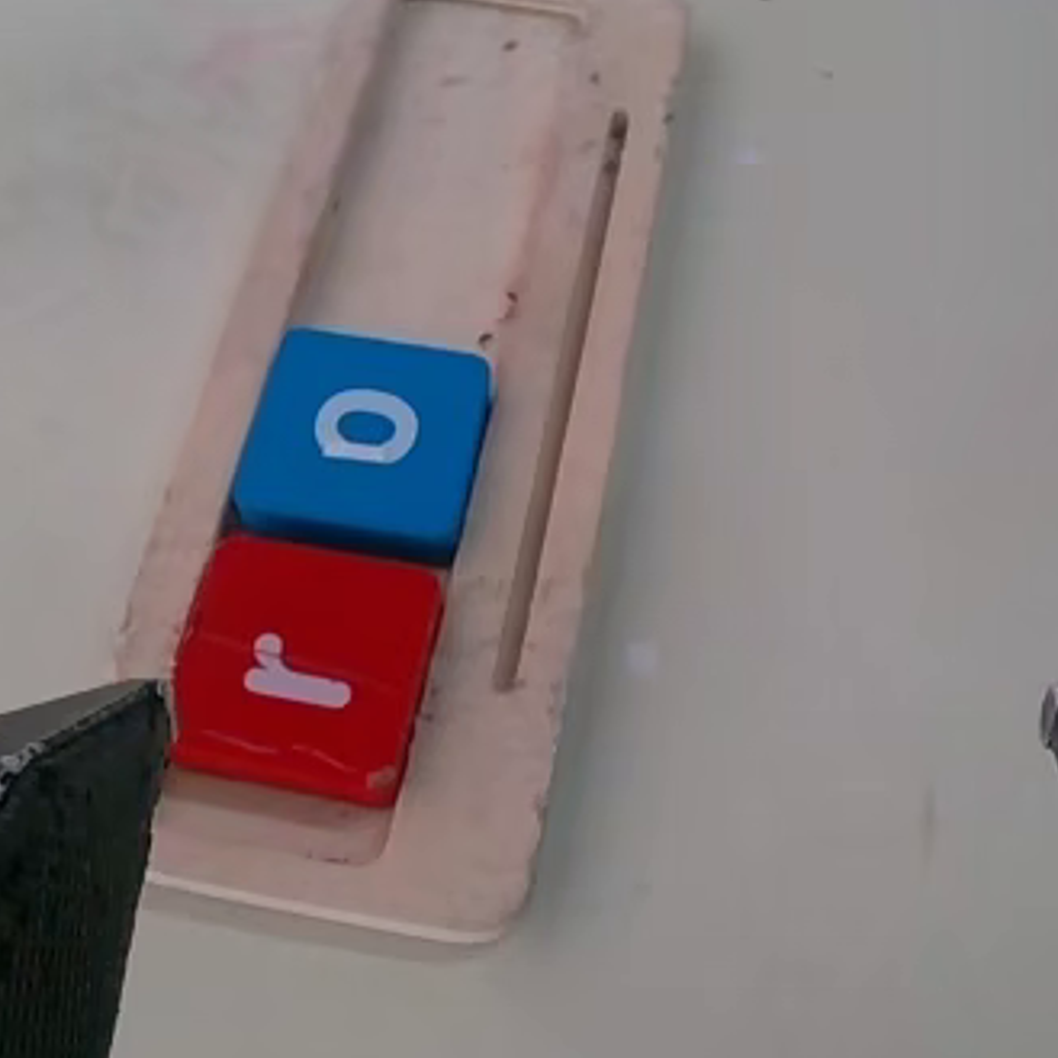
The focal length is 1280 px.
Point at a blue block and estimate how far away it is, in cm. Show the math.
Position in the image: (364, 435)
Endpoints: (256, 424), (475, 462)
Span in pixels = sqrt((475 - 256)^2 + (462 - 424)^2) = 222 px
Actual span ≈ 3.2 cm
Depth = focal length * actual span / span in pixels = 1280 * 3.2 / 222 = 18.5 cm
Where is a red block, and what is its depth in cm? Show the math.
Position in the image: (310, 641)
Endpoints: (278, 787), (326, 551)
Span in pixels = sqrt((326 - 278)^2 + (787 - 551)^2) = 241 px
Actual span ≈ 3.3 cm
Depth = focal length * actual span / span in pixels = 1280 * 3.3 / 241 = 17.5 cm
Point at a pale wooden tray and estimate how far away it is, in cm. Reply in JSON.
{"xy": [467, 194], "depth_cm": 20.9}
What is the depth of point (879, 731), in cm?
17.3
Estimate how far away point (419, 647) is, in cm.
16.8
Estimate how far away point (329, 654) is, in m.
0.167
